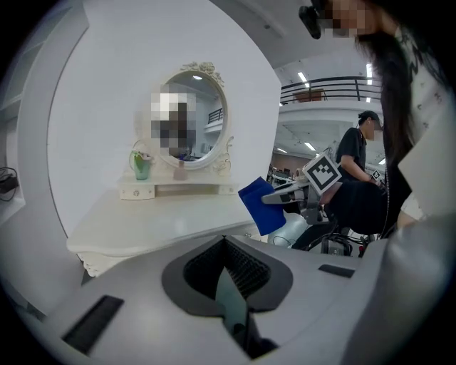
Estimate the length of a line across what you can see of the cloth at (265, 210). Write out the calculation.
Real span ≈ 14.4 cm
Opposite edges: (251, 183), (276, 229)
Apparent span = √((276 − 251)² + (229 − 183)²) = 52 px
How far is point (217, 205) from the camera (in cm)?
56.3
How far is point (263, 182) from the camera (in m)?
0.284
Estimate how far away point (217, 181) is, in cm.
69.9
